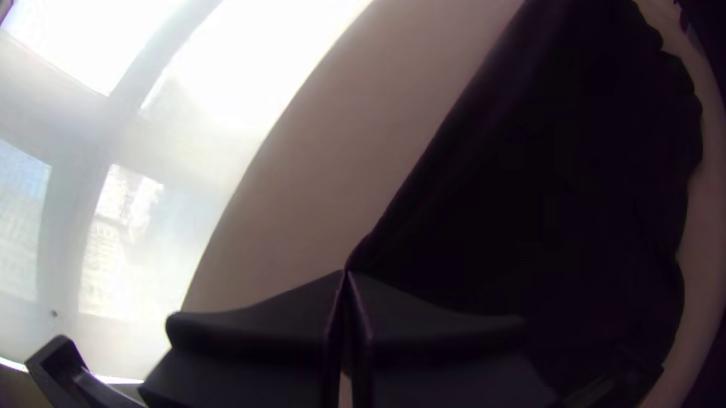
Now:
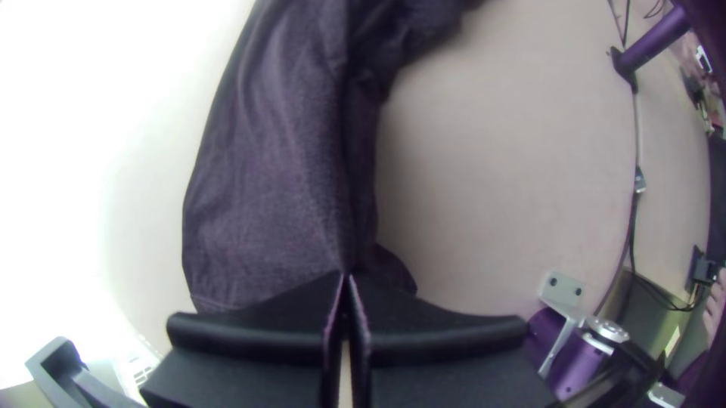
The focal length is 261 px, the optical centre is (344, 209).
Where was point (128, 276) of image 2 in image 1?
hidden
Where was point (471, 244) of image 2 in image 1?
out of view
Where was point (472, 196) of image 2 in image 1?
out of view
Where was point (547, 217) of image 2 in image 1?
out of view
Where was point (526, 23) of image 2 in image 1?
out of view
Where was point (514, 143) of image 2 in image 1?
out of view
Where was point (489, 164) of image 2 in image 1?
out of view
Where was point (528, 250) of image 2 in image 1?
out of view
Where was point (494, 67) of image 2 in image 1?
out of view
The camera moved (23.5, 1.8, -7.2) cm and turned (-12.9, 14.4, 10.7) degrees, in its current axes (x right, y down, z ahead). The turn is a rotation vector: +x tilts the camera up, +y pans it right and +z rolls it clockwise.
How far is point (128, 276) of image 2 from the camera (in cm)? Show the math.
Same point in image 1: hidden, so can't triangulate
Depth ≈ 29.6 cm
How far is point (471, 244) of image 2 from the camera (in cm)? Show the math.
Same point in image 1: out of view, so can't triangulate
Depth ≈ 19.6 cm
